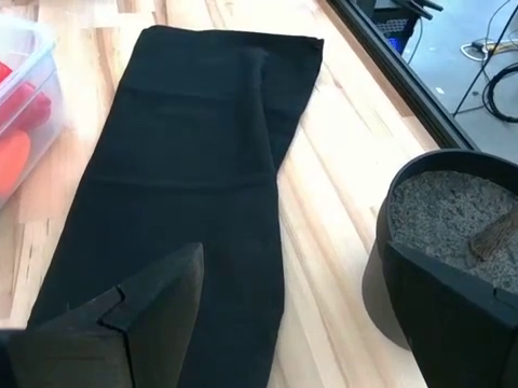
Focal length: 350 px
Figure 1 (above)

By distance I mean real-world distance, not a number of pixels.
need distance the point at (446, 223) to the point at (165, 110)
~0.265 m

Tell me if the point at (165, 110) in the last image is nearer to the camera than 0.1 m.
No

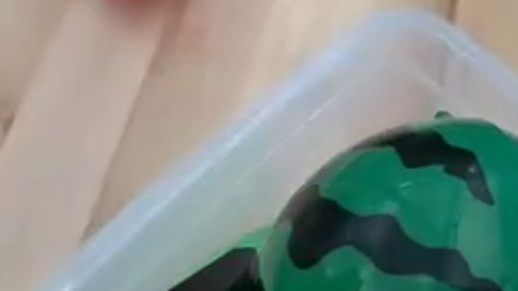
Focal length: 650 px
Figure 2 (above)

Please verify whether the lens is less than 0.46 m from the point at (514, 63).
Yes

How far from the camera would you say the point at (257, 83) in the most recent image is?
~0.315 m

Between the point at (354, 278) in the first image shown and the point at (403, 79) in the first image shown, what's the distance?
~0.252 m

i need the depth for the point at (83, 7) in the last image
~0.336 m

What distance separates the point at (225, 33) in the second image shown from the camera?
~0.328 m

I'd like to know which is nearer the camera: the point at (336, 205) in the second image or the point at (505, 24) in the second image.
The point at (336, 205) in the second image

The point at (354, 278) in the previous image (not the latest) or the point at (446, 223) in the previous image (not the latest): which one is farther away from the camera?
The point at (354, 278) in the previous image (not the latest)

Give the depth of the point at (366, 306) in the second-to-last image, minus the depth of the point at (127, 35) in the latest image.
-0.080 m

